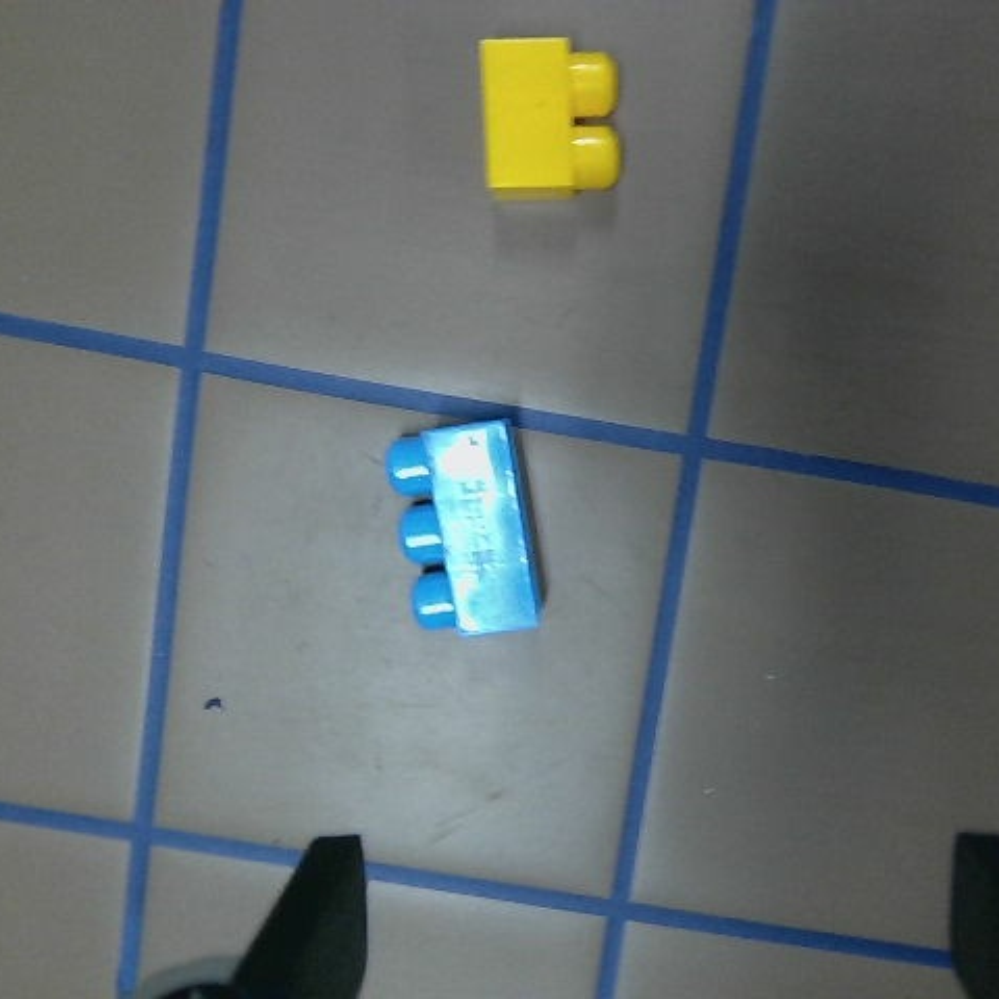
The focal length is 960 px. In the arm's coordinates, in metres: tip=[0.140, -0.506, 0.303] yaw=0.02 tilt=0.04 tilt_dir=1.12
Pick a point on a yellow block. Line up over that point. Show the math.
Yellow block: at (540, 84)
Going straight down, the gripper lands at: (608, 574)
Gap right in the image ≈ -0.027 m
Gap up in the image ≈ 0.218 m
Image right, in the arm's axes = (cos(yaw), sin(yaw)) = (cos(0.02), sin(0.02)) = (1.000, 0.020)
Image up, in the arm's axes = (-sin(yaw), cos(yaw)) = (-0.020, 1.000)
Move = gap right × image right + gap up × image up = -0.027 × (1.000, 0.020) + 0.218 × (-0.020, 1.000) = (-0.031, 0.217) m
Goal = tip + move = (0.140, -0.506) + (-0.031, 0.217) = (0.109, -0.289) m
Length of the move = √((-0.031)² + 0.217²) = 0.219 m
Already lined up (within 0.02 m)? 0.219 ≥ 0.02, so no
